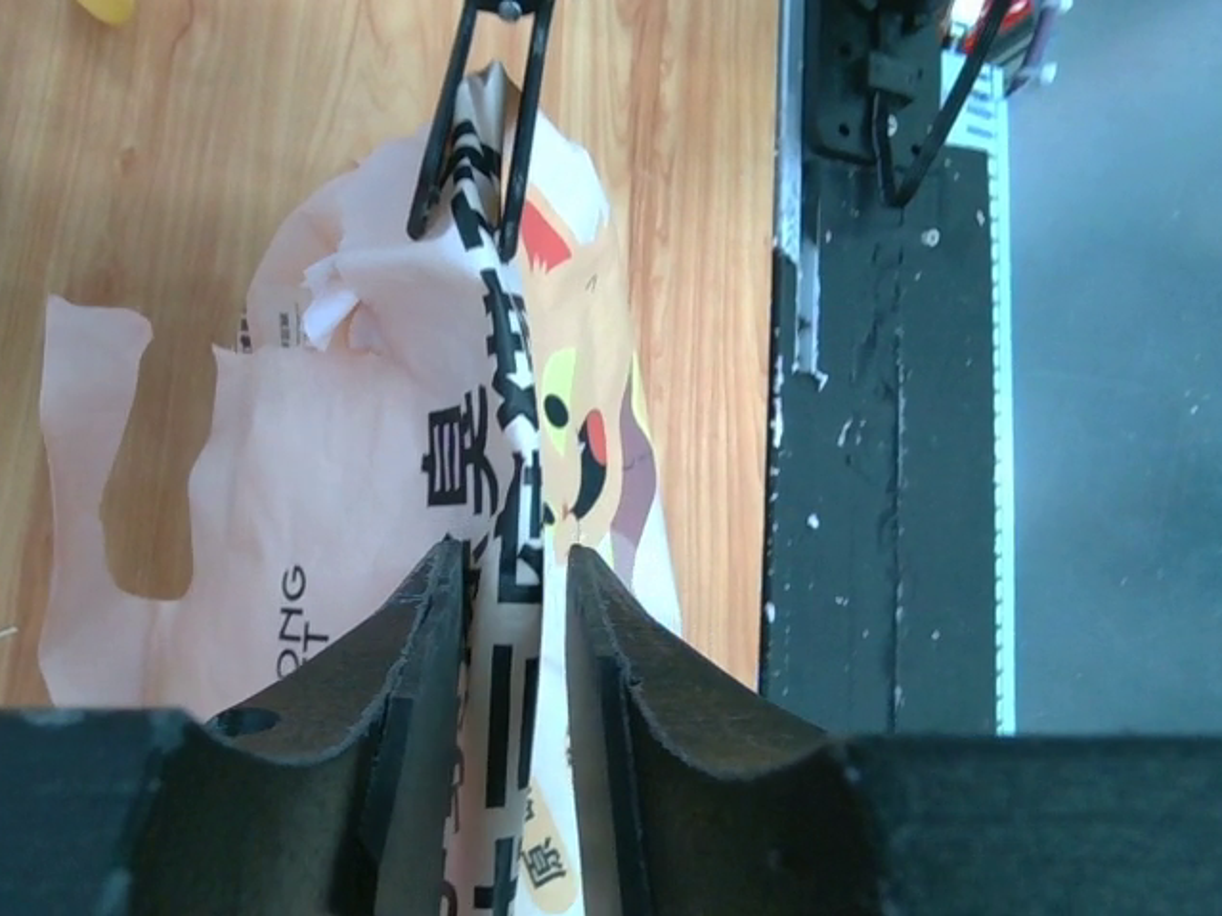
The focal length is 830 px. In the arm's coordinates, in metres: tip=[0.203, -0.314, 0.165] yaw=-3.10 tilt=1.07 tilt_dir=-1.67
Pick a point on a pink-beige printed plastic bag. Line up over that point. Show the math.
Pink-beige printed plastic bag: pixel (379, 454)
Spot straight below the gripper: (513, 563)
Error right in the picture ≈ -0.023 m
Error up in the picture ≈ 0.022 m
Picture right, in the arm's axes = (cos(yaw), sin(yaw)) = (cos(-3.10), sin(-3.10)) = (-0.999, -0.042)
Picture up, in the arm's axes = (-sin(yaw), cos(yaw)) = (0.042, -0.999)
Move = error right × picture right + error up × picture up = -0.023 × (-0.999, -0.042) + 0.022 × (0.042, -0.999) = (0.024, -0.021) m
Goal = tip + move = (0.203, -0.314) + (0.024, -0.021) = (0.227, -0.335) m
Distance to move = √(0.024² + (-0.021)²) = 0.032 m
Lined up to begin with (within 0.02 m)? 0.032 ≥ 0.02, so no
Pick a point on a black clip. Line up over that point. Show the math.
Black clip: pixel (515, 176)
Spot straight below the gripper: (513, 563)
Error right in the picture ≈ -0.004 m
Error up in the picture ≈ 0.067 m
Picture right, in the arm's axes = (cos(yaw), sin(yaw)) = (cos(-3.10), sin(-3.10)) = (-0.999, -0.042)
Picture up, in the arm's axes = (-sin(yaw), cos(yaw)) = (0.042, -0.999)
Move = error right × picture right + error up × picture up = -0.004 × (-0.999, -0.042) + 0.067 × (0.042, -0.999) = (0.007, -0.067) m
Goal = tip + move = (0.203, -0.314) + (0.007, -0.067) = (0.210, -0.381) m
Distance to move = √(0.007² + (-0.067)²) = 0.067 m
Lined up to begin with (within 0.02 m)? 0.067 ≥ 0.02, so no
